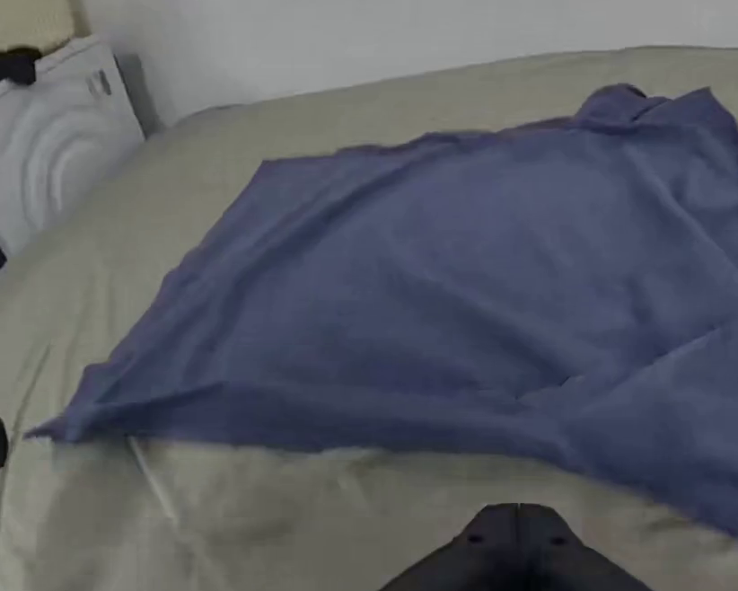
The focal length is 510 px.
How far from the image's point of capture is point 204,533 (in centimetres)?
28.7

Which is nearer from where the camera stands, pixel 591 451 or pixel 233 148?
pixel 591 451

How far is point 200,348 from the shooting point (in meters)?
0.43

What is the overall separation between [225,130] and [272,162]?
0.41m

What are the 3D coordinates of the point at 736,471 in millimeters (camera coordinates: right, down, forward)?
(168, 87, 187)

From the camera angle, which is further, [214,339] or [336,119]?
[336,119]

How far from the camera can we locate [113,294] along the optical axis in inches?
23.25

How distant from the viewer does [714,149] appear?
0.41 m

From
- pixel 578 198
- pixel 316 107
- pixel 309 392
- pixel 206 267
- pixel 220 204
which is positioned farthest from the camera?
pixel 316 107

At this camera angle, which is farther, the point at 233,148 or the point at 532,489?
the point at 233,148

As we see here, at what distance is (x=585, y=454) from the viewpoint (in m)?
0.23

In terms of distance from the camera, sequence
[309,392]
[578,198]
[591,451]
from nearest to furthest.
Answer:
[591,451]
[309,392]
[578,198]

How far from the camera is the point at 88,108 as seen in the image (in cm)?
124.5

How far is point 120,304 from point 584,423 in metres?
0.52

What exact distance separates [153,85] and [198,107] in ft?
0.64

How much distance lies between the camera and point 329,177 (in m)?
0.63

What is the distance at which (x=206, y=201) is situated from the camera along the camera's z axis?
0.73 m

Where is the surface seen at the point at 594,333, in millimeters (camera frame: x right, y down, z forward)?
(140, 25, 296)

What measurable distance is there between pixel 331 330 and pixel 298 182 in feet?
1.04

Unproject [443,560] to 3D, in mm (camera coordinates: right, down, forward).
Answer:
(11, 48, 85)

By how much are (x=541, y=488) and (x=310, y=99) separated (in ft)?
3.44

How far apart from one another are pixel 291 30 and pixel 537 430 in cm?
124.4

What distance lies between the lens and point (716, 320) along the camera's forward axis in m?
0.26
